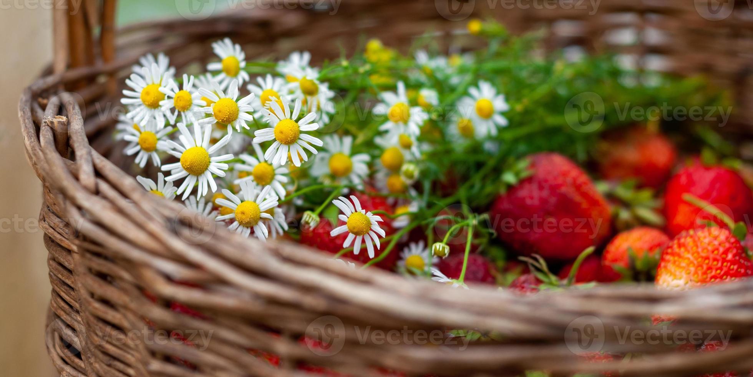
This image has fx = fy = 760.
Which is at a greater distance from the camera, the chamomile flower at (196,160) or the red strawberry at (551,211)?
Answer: I'd go with the red strawberry.
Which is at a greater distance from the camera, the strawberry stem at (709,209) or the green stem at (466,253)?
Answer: I'd go with the strawberry stem.
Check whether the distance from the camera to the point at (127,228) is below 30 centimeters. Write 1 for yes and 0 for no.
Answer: 1
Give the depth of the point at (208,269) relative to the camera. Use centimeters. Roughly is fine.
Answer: 15 centimeters or so.
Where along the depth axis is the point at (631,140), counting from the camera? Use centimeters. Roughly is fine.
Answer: That's 31 centimeters.
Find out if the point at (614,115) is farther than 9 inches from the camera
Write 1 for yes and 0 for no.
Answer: 1
